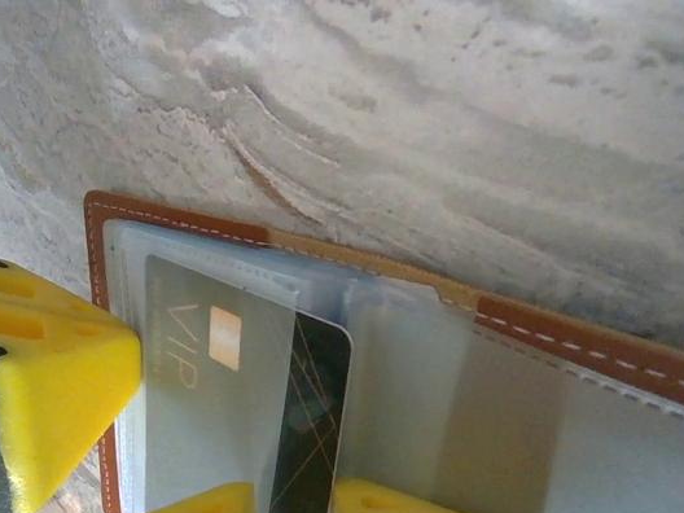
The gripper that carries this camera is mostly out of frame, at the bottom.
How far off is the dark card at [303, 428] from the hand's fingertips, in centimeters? It measures 1.4 centimeters.
